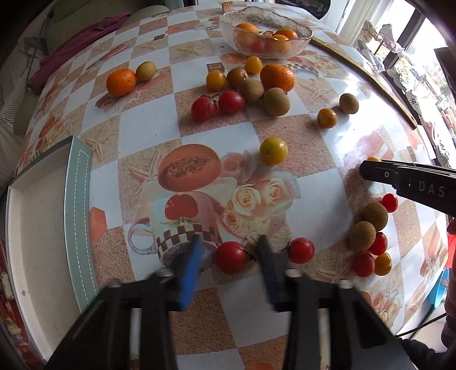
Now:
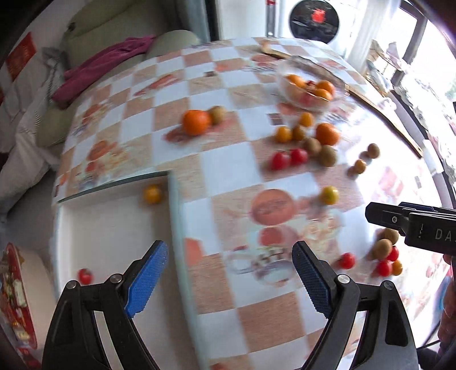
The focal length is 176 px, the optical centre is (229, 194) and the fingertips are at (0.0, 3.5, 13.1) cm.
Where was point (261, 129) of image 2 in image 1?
[194, 80]
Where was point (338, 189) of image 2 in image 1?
[290, 144]
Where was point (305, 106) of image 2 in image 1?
[255, 52]
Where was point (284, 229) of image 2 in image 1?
[199, 197]
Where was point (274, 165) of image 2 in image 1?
[195, 114]
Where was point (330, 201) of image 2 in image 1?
[273, 159]
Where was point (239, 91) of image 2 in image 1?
[182, 48]
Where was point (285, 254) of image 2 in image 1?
[199, 233]
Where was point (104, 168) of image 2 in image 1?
[48, 143]
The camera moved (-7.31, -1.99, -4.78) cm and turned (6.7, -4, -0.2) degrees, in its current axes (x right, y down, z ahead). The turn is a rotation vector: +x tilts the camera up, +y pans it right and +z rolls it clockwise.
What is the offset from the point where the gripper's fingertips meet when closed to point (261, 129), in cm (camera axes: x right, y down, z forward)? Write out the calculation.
In image 1: (194, 80)
Lens distortion: too large to triangulate
Depth by eye ≈ 23.2 cm
Right of the camera ≈ 4.5 cm
Down from the camera ≈ -9.0 cm
From the fingertips = (right, down, depth) - fingertips = (4.5, -9.0, 23.2) - (0.0, 3.5, 13.1) = (4.5, -12.5, 10.1) cm
Is that point where the fingertips would close? no
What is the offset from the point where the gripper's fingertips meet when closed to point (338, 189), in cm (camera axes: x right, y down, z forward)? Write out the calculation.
In image 1: (290, 144)
Lens distortion: too large to triangulate
Depth by eye ≈ 19.5 cm
Right of the camera ≈ 14.0 cm
Down from the camera ≈ -0.7 cm
From the fingertips = (right, down, depth) - fingertips = (14.0, -0.7, 19.5) - (0.0, 3.5, 13.1) = (14.0, -4.2, 6.4) cm
Is that point where the fingertips would close? no
